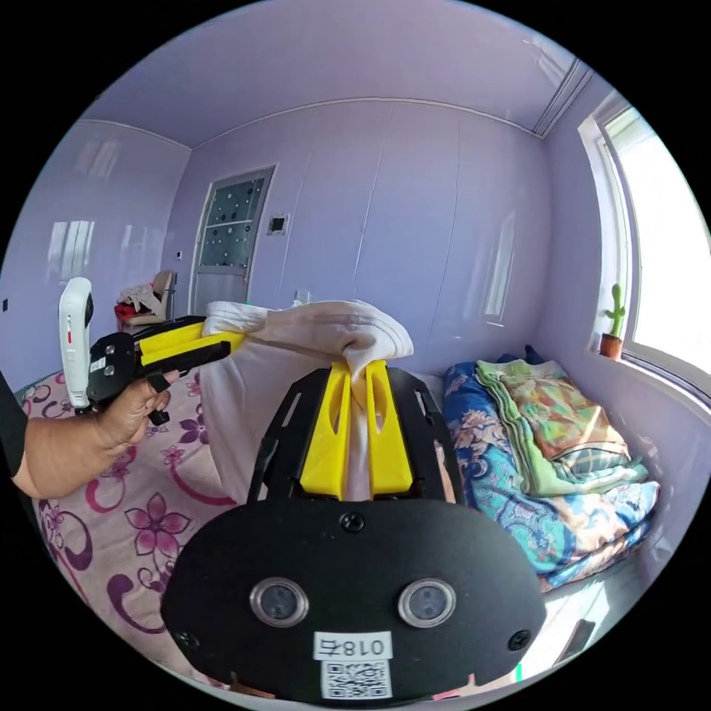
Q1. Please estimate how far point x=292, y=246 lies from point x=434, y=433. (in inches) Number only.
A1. 62.8

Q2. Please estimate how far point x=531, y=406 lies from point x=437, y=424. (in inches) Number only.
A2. 29.0

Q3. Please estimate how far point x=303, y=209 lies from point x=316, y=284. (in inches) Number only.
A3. 23.2

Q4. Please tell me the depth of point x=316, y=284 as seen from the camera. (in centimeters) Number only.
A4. 135.9

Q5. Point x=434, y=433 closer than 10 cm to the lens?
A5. Yes.

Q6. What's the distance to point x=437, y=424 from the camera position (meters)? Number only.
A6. 0.078

